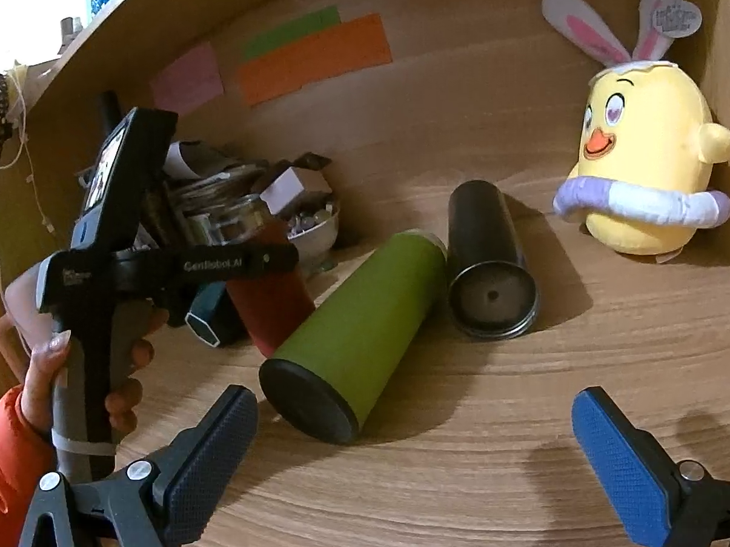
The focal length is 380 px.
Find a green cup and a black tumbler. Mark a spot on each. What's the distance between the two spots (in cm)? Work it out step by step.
Green cup: at (324, 380), depth ≈ 17.8 cm
Black tumbler: at (492, 295), depth ≈ 25.2 cm
Offset in the image plane ≈ 10.6 cm
Depth offset = 25.2 − 17.8 = 7.4 cm
Distance = √(offset in the image plane² + depth offset²) = √(10.6² + 7.4²) = 12.9 cm
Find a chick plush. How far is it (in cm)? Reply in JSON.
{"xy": [650, 145], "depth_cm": 22.8}
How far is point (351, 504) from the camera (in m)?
0.171
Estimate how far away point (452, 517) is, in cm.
15.5
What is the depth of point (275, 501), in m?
0.177
